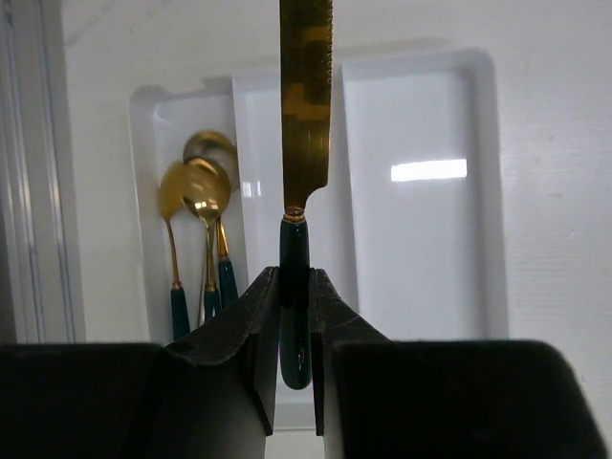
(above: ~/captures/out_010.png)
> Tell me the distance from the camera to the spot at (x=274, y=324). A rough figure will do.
Around 119 millimetres.
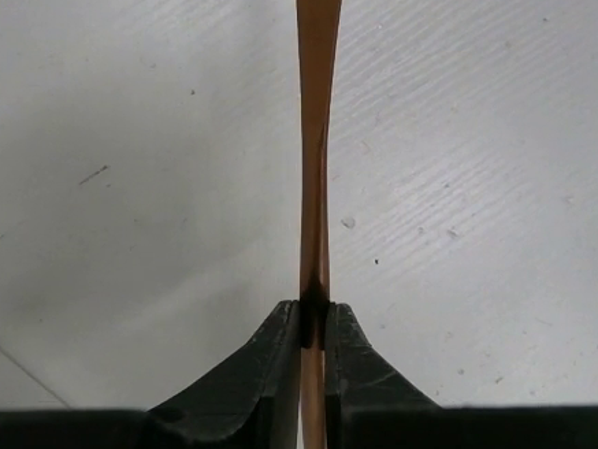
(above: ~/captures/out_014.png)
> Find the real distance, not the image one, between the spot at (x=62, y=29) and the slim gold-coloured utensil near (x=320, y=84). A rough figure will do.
Around 78 millimetres.
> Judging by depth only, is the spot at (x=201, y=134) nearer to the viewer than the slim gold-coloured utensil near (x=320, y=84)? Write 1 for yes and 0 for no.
0
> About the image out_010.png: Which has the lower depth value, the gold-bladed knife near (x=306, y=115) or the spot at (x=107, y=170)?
The gold-bladed knife near (x=306, y=115).
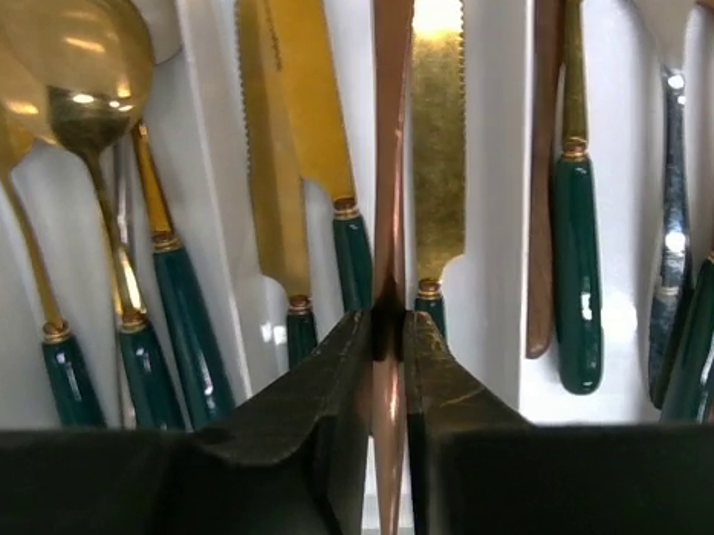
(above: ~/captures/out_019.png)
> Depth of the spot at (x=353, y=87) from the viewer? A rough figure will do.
Around 172 millimetres.
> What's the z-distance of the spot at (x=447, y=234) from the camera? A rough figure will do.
Around 183 millimetres.
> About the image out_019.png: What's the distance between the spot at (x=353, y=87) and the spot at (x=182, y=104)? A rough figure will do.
Around 49 millimetres.
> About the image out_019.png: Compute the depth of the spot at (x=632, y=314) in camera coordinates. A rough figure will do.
Around 192 millimetres.
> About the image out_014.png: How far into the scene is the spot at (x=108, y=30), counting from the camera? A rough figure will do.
Around 153 millimetres.
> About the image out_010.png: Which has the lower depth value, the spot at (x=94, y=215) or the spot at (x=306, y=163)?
The spot at (x=306, y=163).
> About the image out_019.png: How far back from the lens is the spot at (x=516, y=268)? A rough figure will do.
Around 184 millimetres.
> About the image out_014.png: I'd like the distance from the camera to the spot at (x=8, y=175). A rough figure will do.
Around 159 millimetres.
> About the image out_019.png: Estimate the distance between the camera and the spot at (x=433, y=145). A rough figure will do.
Around 173 millimetres.
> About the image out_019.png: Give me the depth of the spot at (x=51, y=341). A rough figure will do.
Around 199 millimetres.
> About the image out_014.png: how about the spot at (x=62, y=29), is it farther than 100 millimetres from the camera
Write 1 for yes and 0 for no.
1
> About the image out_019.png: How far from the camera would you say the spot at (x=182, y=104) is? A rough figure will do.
Around 175 millimetres.
